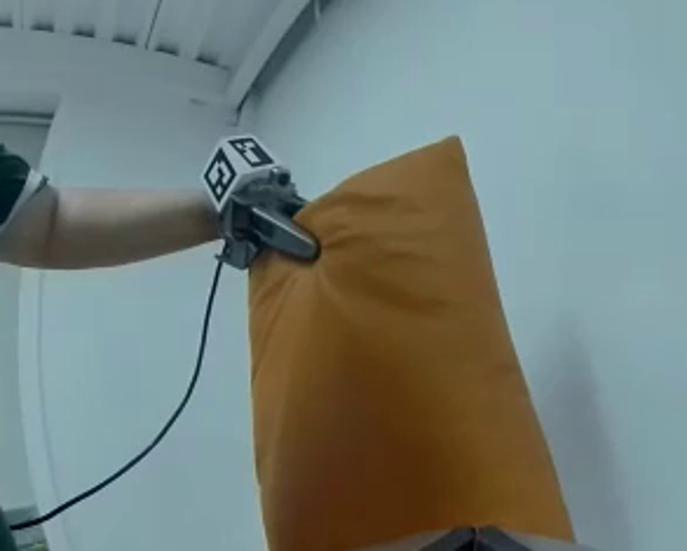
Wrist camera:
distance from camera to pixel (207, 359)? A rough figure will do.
162 cm
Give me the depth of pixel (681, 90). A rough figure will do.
37 cm
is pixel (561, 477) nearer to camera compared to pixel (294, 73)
Yes
